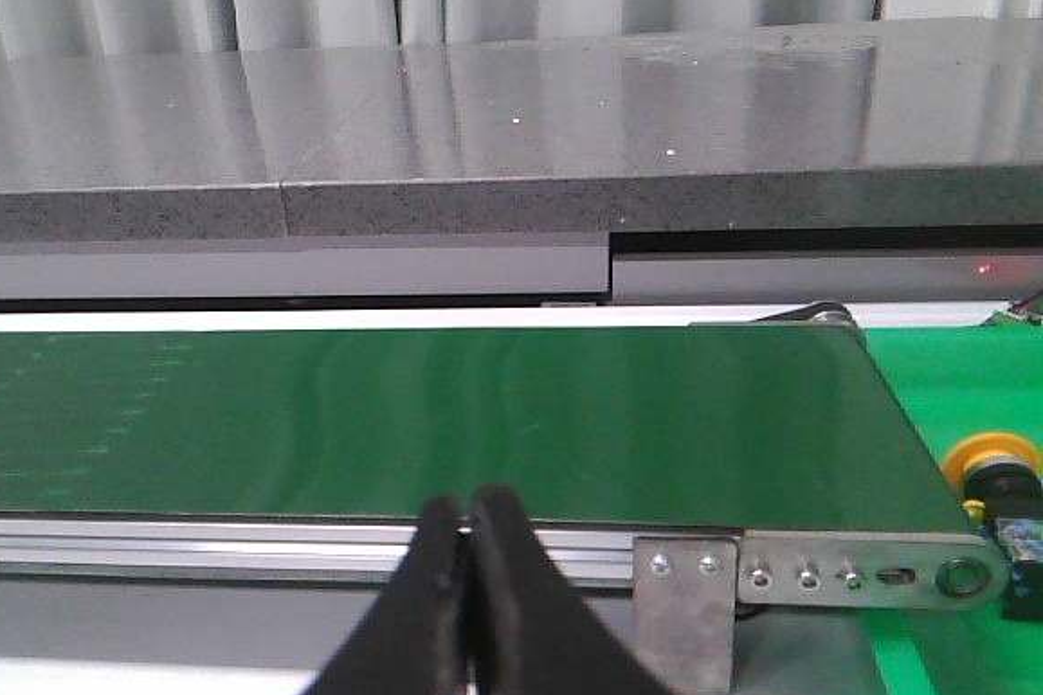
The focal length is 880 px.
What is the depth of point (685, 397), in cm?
36.2
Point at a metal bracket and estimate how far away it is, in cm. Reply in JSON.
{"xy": [685, 573], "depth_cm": 29.2}
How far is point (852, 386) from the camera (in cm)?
36.2
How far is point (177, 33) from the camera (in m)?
1.073
